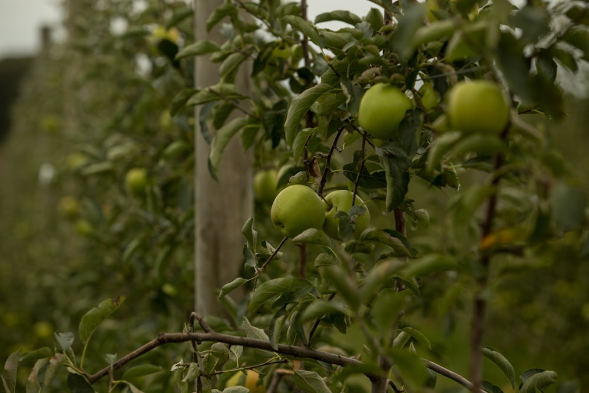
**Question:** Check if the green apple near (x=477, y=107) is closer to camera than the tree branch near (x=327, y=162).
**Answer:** Yep.

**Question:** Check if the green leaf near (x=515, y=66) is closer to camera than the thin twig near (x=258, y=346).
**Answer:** Yep.

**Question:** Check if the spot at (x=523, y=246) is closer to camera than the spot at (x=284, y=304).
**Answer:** Yep.

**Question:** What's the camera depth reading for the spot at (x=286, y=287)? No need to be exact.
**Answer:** ~121 cm.

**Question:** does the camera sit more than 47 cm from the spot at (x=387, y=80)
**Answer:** Yep.

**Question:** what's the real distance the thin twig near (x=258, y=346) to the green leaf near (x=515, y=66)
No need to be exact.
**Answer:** ~57 cm.

